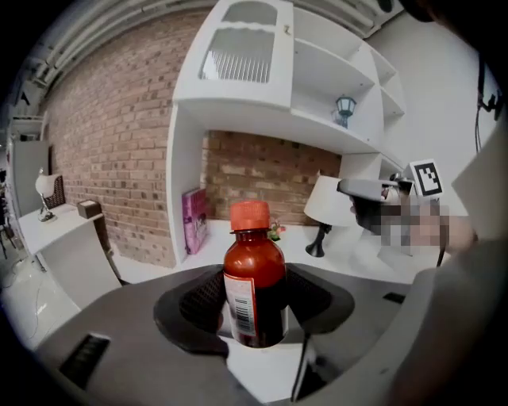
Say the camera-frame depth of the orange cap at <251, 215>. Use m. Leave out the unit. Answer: 0.079
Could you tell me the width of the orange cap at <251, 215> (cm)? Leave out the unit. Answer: 1.9
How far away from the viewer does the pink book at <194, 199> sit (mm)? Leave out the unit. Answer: 395
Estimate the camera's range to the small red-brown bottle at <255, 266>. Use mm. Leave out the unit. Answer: 71
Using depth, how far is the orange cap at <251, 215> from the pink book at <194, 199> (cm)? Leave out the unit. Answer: 37.8
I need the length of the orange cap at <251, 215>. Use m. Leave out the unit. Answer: 0.028
